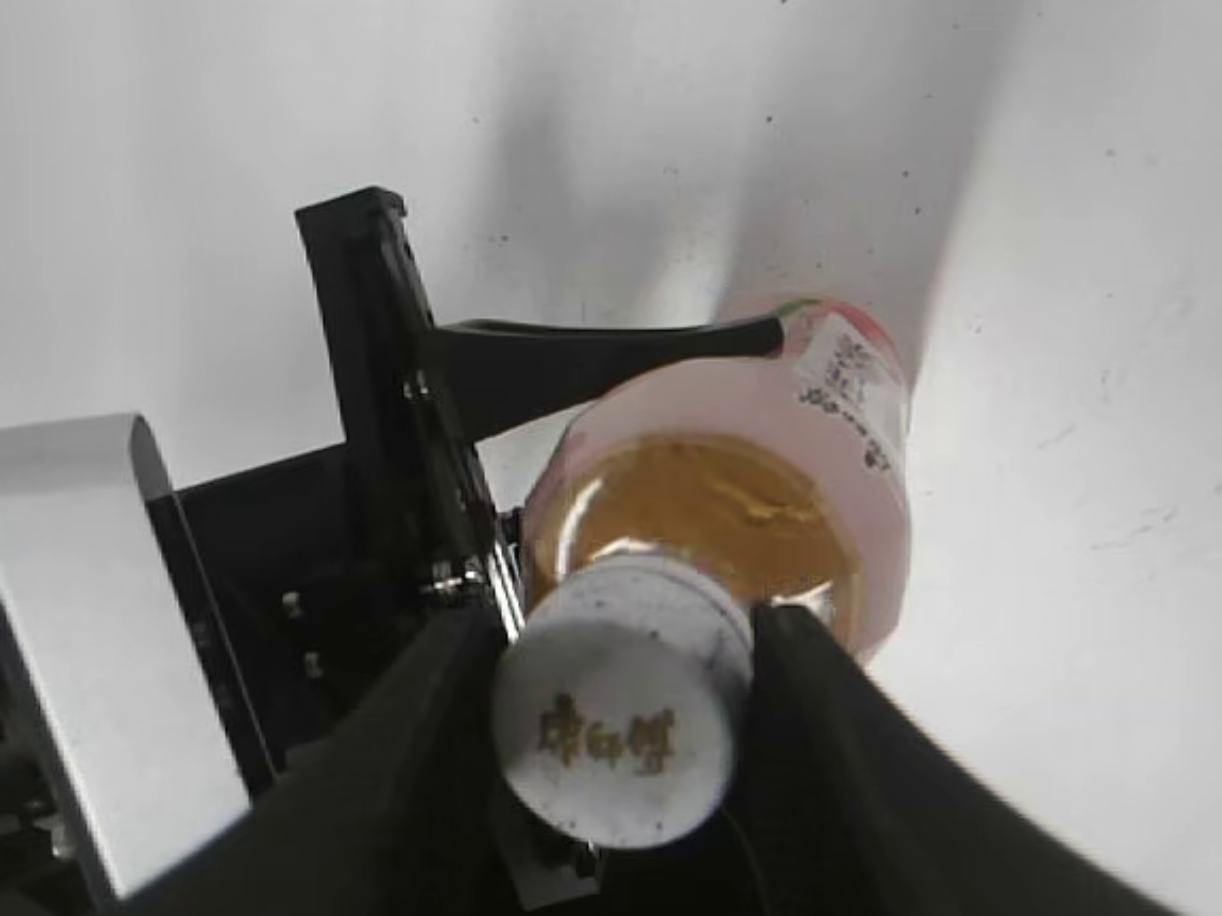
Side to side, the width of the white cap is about 0.026 m.
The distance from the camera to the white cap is 0.107 m.
